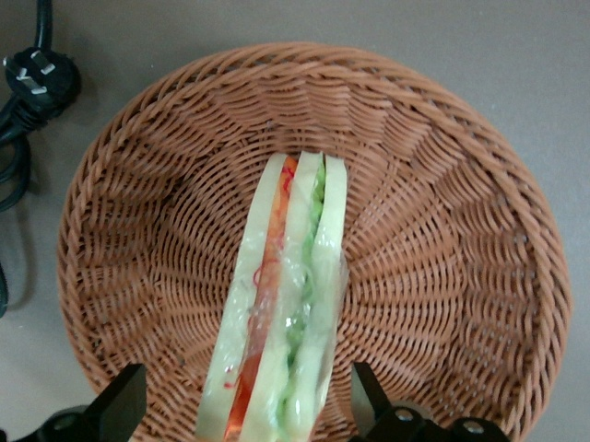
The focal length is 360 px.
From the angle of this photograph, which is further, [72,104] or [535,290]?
[72,104]

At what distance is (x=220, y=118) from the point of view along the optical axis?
0.690 ft

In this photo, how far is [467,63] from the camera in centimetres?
20.6

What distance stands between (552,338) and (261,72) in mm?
199

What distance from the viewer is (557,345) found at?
0.591ft

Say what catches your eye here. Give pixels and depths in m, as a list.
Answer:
- sandwich (283, 312): 0.154 m
- basket (442, 230): 0.215 m

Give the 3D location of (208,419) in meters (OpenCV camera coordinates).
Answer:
(-0.033, 0.073, 0.133)

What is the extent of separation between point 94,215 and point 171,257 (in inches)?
2.29

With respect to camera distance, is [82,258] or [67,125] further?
[67,125]

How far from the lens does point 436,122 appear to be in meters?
0.168

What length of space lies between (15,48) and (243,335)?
0.264 meters

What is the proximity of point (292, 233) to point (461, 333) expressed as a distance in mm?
137

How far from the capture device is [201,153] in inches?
9.09

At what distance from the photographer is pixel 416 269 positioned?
0.728 ft

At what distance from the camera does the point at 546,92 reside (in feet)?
0.666

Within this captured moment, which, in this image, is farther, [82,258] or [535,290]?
[82,258]

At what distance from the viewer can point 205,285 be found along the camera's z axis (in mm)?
253

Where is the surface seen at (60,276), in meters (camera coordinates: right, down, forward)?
(-0.147, 0.032, 0.221)
